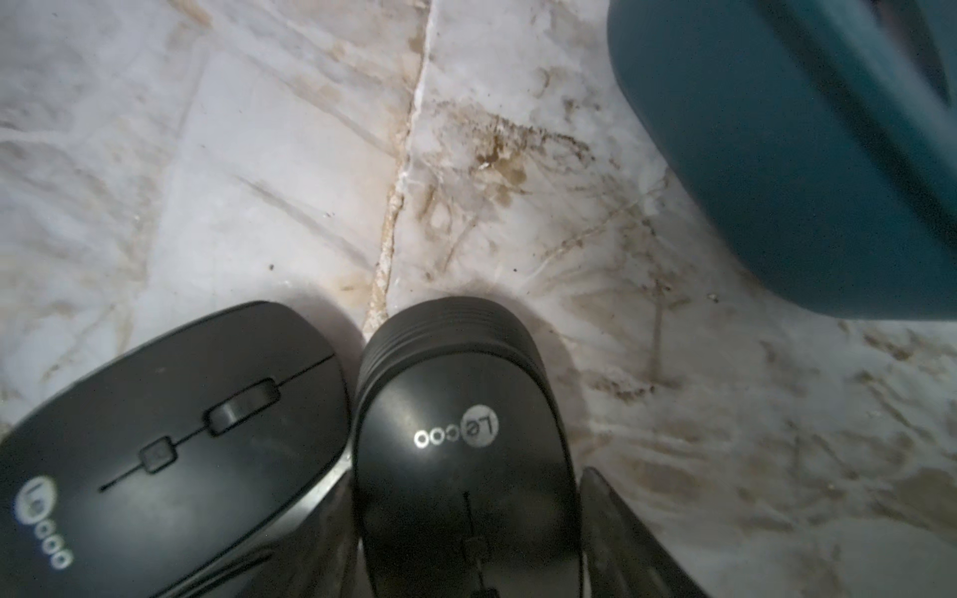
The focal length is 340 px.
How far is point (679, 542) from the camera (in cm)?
10.8
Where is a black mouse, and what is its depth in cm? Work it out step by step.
Pixel: (454, 394)
Endpoints: (353, 449), (567, 446)
Size in the image = √((567 - 353)² + (449 - 446)²) = 214 px
Physical size ≈ 5.5 cm
Distance = focal length · physical size / size in the image = 340 · 5.5 / 214 = 8.7 cm
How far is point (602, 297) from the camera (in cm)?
11.7
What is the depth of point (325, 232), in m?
0.118
